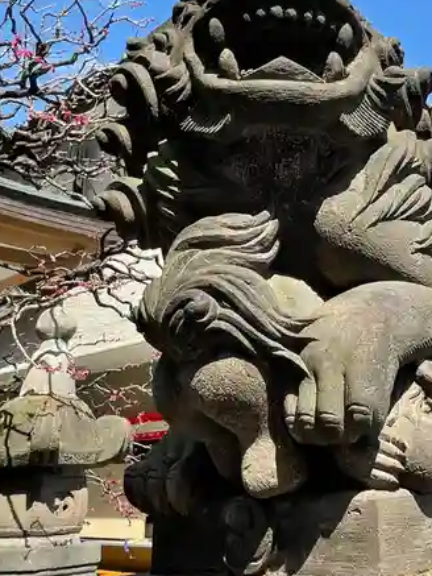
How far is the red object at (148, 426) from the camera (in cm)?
721.1
